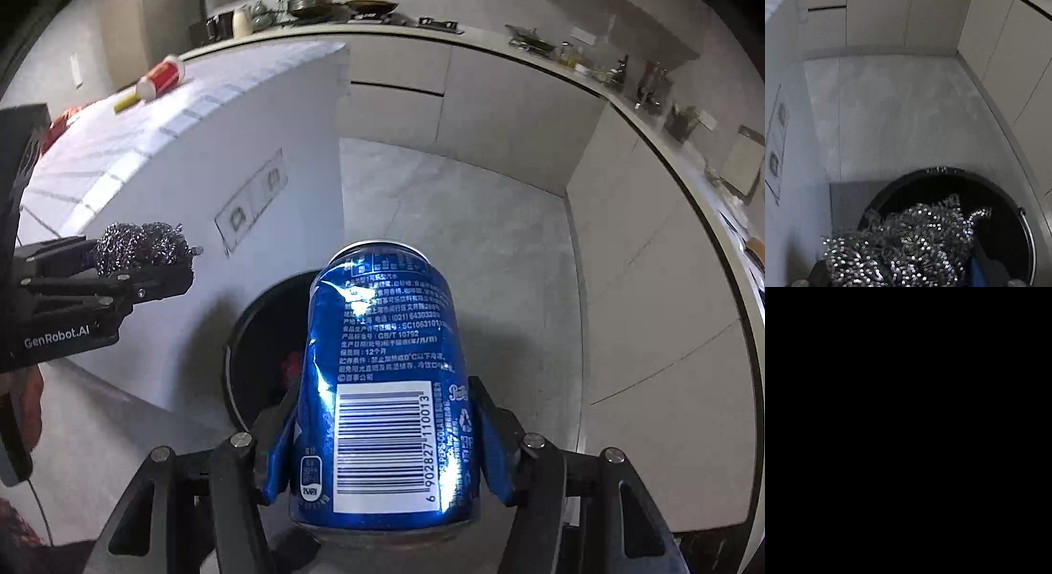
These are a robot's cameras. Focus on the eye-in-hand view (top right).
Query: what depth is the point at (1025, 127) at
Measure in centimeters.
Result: 117.7 cm
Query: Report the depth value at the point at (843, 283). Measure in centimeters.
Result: 7.4 cm
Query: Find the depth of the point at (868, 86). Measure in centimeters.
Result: 150.8 cm
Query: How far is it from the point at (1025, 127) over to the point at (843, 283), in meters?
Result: 1.288 m
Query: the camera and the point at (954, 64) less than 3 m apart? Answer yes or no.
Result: yes
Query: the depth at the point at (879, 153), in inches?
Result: 46.2 in
